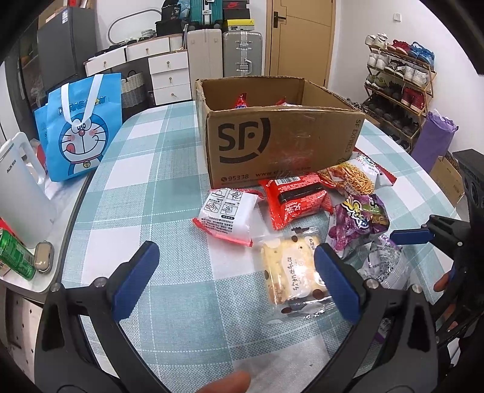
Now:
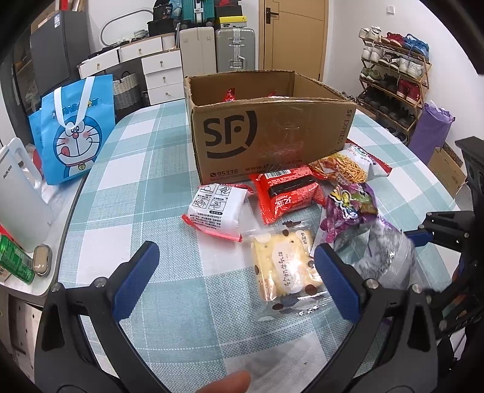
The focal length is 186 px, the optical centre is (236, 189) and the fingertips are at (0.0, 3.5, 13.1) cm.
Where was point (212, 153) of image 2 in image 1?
[224, 157]
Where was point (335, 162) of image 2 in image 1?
[344, 171]
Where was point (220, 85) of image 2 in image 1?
[232, 90]
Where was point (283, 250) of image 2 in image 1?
[292, 256]
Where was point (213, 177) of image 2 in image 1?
[223, 181]
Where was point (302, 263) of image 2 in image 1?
[310, 268]
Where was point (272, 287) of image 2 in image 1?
[281, 291]
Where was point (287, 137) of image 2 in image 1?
[298, 144]
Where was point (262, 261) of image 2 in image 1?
[272, 266]
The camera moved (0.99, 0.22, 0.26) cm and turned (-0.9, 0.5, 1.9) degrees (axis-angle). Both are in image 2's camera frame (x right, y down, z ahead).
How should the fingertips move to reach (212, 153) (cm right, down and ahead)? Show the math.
Same point in image 1: (224, 157)
Lens distortion: small
Without the rotation = (224, 157) rotated by (0.9, -0.5, -1.9) degrees = (221, 154)
Shift in x = 221 - 212 = 9 px, too small to triangulate
Depth by eye ≈ 18.5 cm
Right of the camera = (x - centre x) × depth / focal length = (212 - 236) × 18.5 / 186 = -2.4 cm
Down from the camera = (y - centre y) × depth / focal length = (153 - 189) × 18.5 / 186 = -3.6 cm
Offset = (right, down, depth) - fingertips = (-2.4, -3.6, 18.5) - (0.0, 3.5, 13.1) = (-2.4, -7.1, 5.4) cm
Is that point where the fingertips would close? no
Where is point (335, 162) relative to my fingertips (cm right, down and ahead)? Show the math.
Same point in image 1: (344, 171)
Lens distortion: too large to triangulate
Depth by eye ≈ 19.5 cm
Right of the camera ≈ 11.6 cm
Down from the camera ≈ -3.1 cm
Offset = (right, down, depth) - fingertips = (11.6, -3.1, 19.5) - (0.0, 3.5, 13.1) = (11.6, -6.6, 6.4) cm
Is that point where the fingertips would close? no
